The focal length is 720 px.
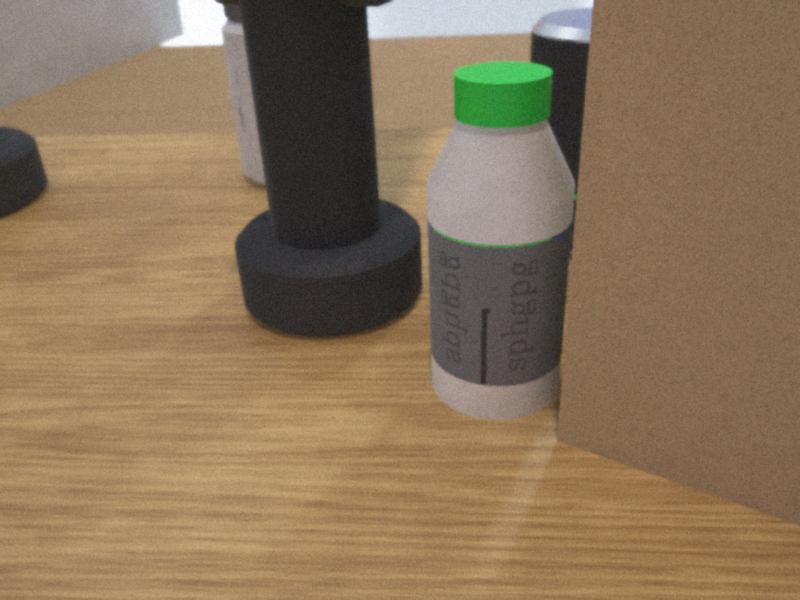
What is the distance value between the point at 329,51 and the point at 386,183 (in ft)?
0.667

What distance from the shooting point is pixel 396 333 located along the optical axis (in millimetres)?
311

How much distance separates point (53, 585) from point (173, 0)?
5382mm

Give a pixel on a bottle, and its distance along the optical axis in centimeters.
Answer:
(499, 245), 22.3 centimeters

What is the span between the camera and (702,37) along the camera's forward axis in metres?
0.167

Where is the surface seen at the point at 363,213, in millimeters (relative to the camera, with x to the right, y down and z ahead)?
(-16, -37, 306)

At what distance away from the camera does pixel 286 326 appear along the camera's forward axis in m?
0.308

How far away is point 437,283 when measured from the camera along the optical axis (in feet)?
0.804

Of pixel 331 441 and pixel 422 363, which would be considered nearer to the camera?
pixel 331 441

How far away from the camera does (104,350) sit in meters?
0.309

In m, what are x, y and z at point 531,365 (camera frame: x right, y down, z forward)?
(0.045, 0.023, 0.248)

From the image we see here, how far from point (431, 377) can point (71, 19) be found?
4374 mm

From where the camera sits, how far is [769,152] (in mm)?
170

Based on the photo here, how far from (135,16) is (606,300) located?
496.2cm

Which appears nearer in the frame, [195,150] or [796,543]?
[796,543]

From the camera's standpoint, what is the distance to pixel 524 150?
0.217 m

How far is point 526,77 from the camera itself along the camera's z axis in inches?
8.40

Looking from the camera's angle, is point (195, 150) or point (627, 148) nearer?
point (627, 148)
